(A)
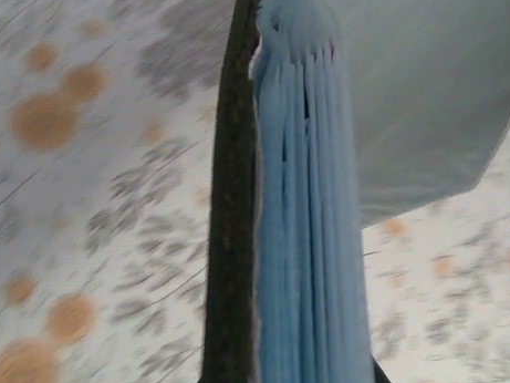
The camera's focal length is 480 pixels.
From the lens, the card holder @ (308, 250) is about 0.064 m away.
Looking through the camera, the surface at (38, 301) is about 0.314 m away.
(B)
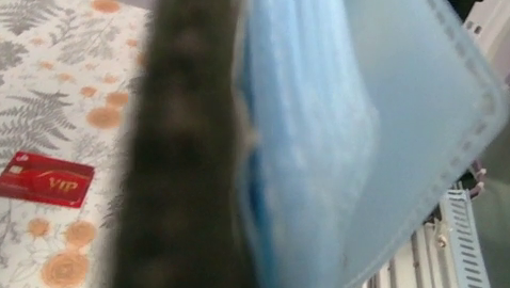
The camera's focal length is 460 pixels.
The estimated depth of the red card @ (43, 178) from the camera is 0.492 m.
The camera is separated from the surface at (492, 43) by 0.472 m.
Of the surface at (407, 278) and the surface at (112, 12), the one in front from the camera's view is the surface at (407, 278).
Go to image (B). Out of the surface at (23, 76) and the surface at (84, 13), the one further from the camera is the surface at (84, 13).
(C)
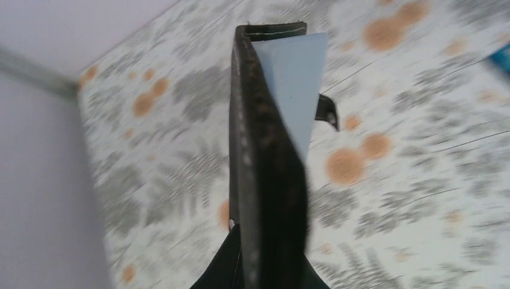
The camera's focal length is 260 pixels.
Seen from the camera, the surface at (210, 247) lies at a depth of 0.325 m.
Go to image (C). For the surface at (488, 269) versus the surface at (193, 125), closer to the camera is the surface at (488, 269).
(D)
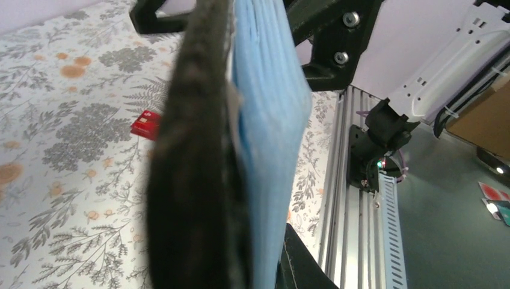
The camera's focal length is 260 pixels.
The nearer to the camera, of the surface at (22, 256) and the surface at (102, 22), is the surface at (22, 256).
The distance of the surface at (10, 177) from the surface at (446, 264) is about 0.717 m.
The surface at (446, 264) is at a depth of 0.476 m.
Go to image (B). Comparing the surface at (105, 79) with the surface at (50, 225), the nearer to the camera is the surface at (50, 225).
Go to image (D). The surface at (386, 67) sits 0.767 m from the camera.
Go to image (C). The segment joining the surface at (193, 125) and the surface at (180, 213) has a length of 0.125 m.
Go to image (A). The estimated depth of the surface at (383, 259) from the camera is 0.349 m.
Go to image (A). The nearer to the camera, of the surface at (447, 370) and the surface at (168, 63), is the surface at (447, 370).
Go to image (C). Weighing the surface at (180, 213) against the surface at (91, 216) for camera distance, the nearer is the surface at (180, 213).
